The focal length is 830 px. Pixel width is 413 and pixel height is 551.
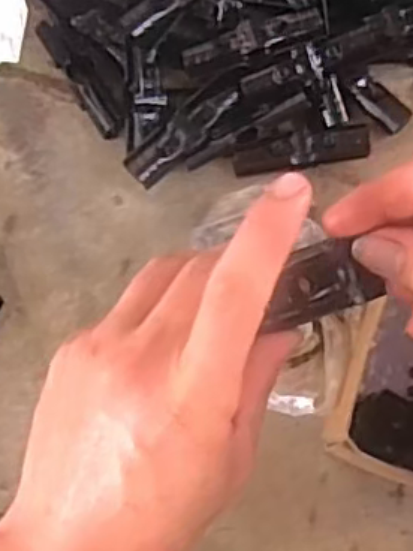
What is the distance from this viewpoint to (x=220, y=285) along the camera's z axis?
0.930ft

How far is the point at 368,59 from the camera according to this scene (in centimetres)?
78.1

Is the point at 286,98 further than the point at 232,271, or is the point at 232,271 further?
the point at 286,98

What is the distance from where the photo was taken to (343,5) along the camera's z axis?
0.800 m

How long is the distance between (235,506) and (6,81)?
0.459 metres

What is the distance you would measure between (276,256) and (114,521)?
0.371 ft

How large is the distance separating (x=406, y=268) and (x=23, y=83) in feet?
1.966

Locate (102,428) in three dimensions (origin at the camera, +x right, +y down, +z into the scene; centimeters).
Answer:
(-3.7, 5.5, 30.5)

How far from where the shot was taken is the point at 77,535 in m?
0.311

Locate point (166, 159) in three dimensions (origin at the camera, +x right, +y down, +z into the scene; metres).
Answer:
(-0.036, -0.107, 0.765)

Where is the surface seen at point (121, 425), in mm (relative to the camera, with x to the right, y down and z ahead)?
(-30, 53, 299)

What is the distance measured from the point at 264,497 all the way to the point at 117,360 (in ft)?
1.511

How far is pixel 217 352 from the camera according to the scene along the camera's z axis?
288mm

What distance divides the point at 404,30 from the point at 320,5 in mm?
103

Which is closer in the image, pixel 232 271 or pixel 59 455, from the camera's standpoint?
pixel 232 271

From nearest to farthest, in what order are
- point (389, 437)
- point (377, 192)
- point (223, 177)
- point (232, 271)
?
point (232, 271) < point (377, 192) < point (389, 437) < point (223, 177)

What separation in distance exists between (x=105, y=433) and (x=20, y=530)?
5.5cm

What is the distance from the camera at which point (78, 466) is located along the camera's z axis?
31.2 centimetres

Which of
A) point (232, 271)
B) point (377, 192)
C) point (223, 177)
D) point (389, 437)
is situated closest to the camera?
point (232, 271)

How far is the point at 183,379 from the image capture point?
29.2 centimetres

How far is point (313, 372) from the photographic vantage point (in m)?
0.741

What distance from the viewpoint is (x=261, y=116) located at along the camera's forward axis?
773mm

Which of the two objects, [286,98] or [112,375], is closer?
[112,375]
